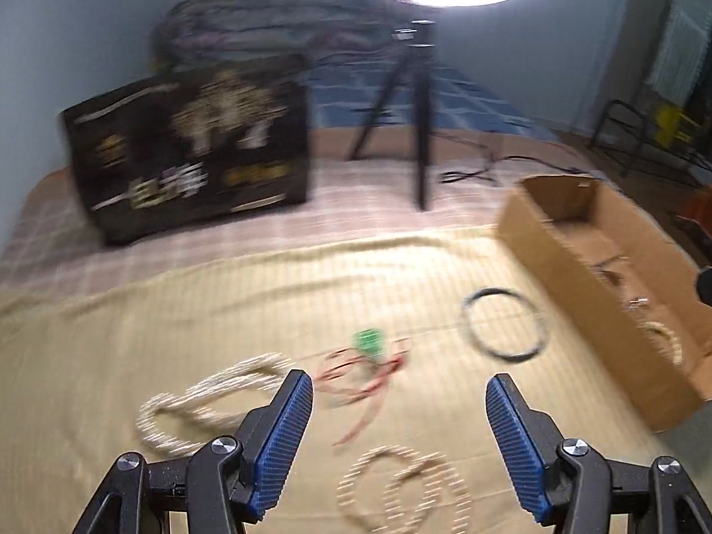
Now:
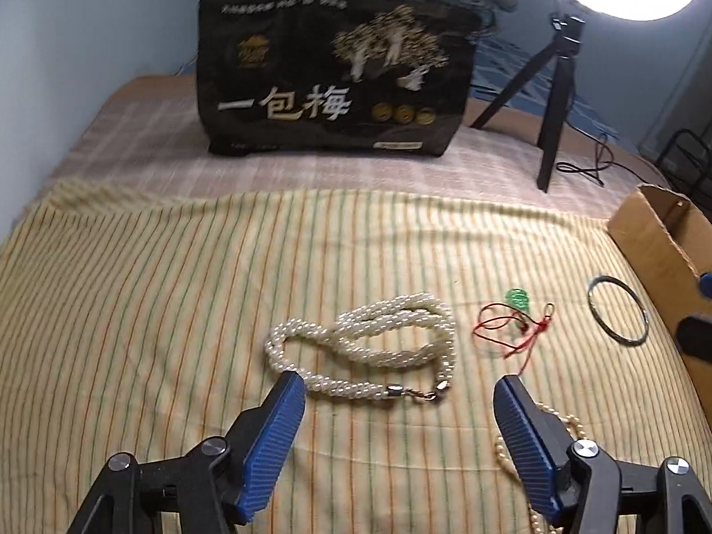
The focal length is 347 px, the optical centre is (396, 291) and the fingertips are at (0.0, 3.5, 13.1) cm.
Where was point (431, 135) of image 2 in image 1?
[289, 185]
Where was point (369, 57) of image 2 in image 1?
[209, 129]
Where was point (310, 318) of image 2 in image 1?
[172, 392]
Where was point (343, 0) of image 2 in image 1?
[176, 82]
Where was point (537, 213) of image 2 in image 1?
[402, 240]
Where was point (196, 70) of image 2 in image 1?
[74, 176]
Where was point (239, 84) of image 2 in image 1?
[107, 183]
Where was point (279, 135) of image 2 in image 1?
[152, 219]
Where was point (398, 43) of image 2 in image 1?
[231, 108]
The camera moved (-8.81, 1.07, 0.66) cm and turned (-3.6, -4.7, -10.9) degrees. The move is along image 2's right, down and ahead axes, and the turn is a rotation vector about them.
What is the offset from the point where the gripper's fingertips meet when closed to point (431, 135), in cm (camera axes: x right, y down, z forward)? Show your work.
Same point in image 1: (289, 185)
Lens distortion: too large to triangulate
Estimated depth ≈ 30.1 cm
Right of the camera ≈ 3.3 cm
Down from the camera ≈ -14.6 cm
From the fingertips = (right, down, depth) - fingertips = (3.3, -14.6, 30.1) - (0.0, 3.5, 13.1) = (3.3, -18.1, 17.0) cm
If I closed now, would that point be between the fingertips? no
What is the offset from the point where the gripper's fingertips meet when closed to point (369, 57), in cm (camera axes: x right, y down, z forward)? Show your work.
Same point in image 1: (209, 129)
Lens distortion: too large to triangulate
Estimated depth ≈ 23.5 cm
Right of the camera ≈ -2.2 cm
Down from the camera ≈ -19.0 cm
From the fingertips = (right, down, depth) - fingertips = (-2.2, -19.0, 23.5) - (0.0, 3.5, 13.1) = (-2.2, -22.5, 10.4) cm
If I closed now, would that point be between the fingertips? no
